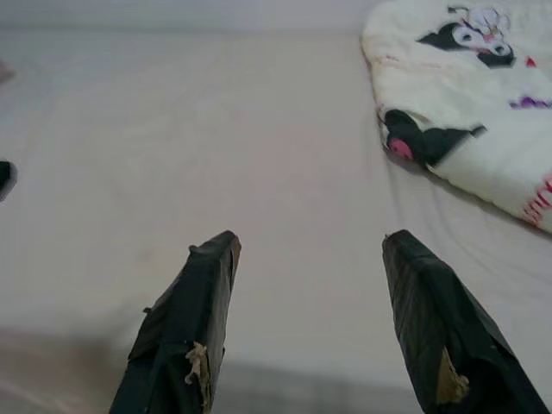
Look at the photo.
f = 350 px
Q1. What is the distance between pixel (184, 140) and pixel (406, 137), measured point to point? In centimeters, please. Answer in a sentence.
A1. I get 37.4 centimeters.

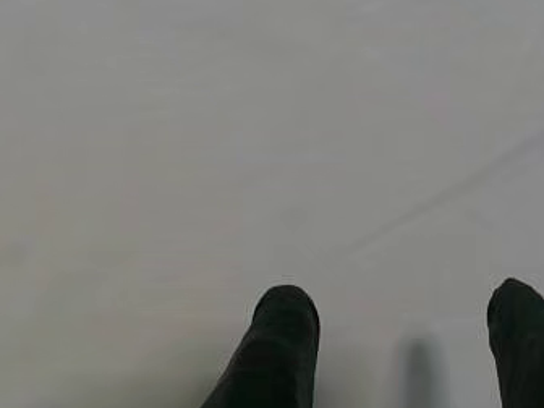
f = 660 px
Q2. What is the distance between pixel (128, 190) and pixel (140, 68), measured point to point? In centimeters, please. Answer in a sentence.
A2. I get 4.3 centimeters.

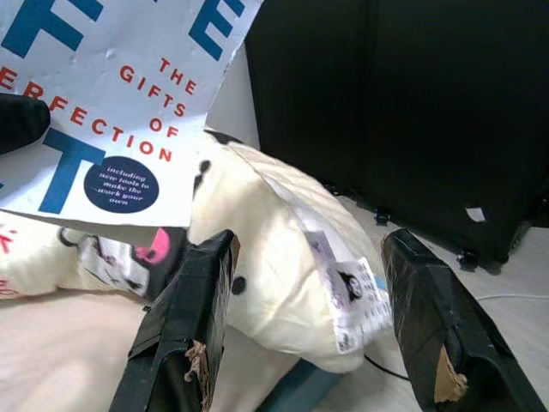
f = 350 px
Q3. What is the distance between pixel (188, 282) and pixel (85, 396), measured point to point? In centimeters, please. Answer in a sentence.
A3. I get 38.5 centimeters.

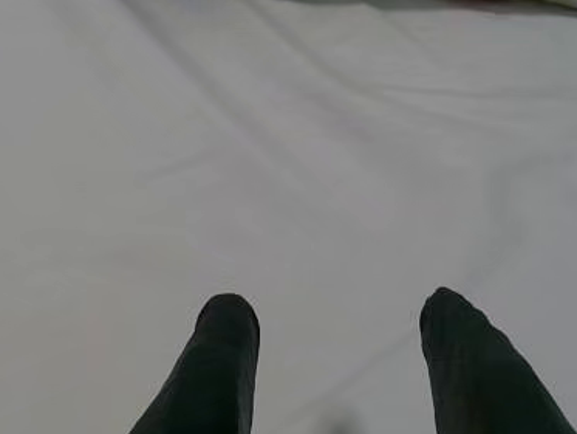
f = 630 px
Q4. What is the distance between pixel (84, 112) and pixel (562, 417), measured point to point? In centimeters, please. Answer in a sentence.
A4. I get 26.7 centimeters.

